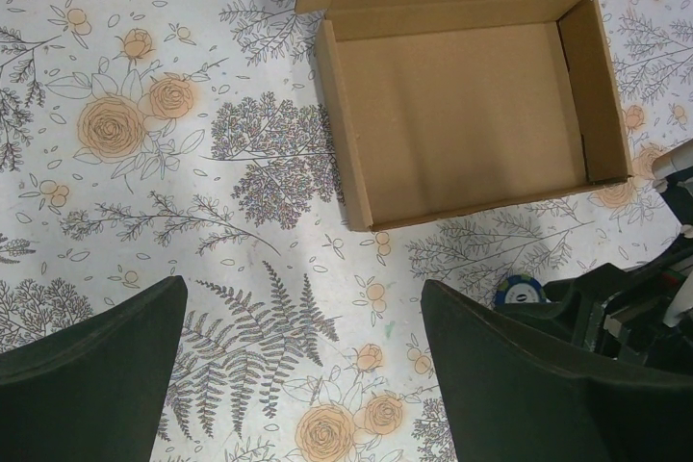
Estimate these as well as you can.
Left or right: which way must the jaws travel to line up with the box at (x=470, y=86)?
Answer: right
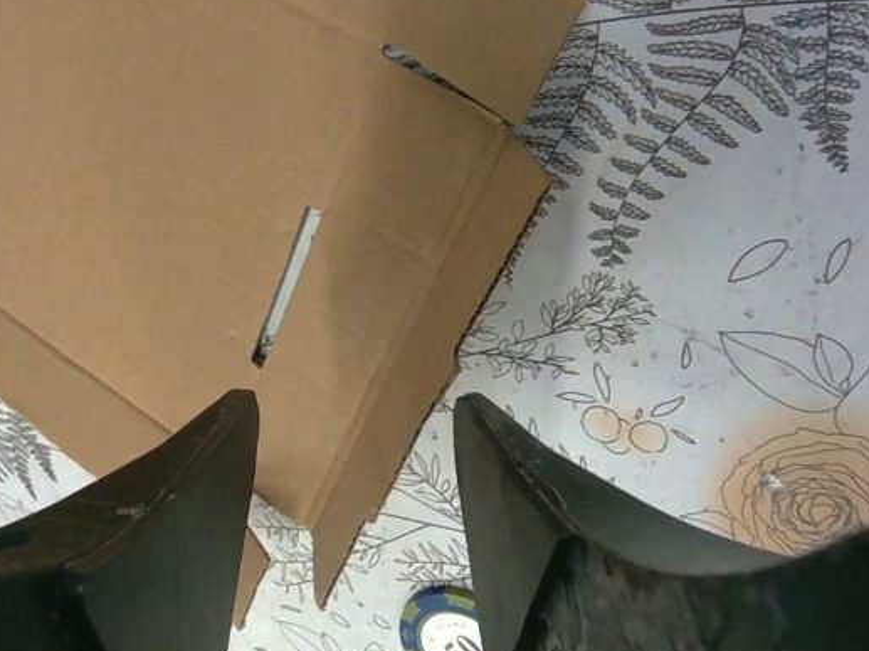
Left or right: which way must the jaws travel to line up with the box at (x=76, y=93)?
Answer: left
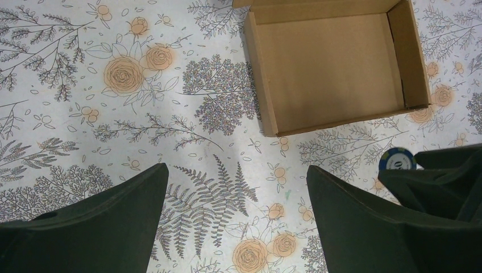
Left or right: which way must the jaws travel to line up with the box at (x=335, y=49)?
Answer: right
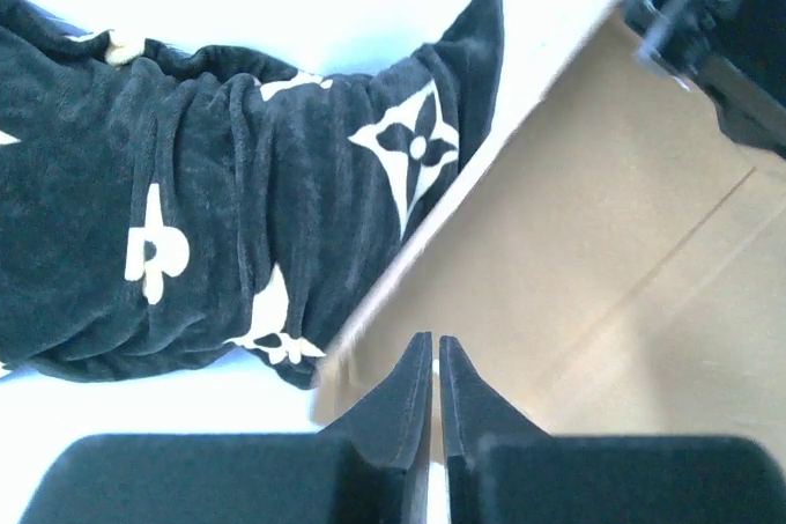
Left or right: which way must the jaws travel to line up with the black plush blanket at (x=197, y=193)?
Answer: left
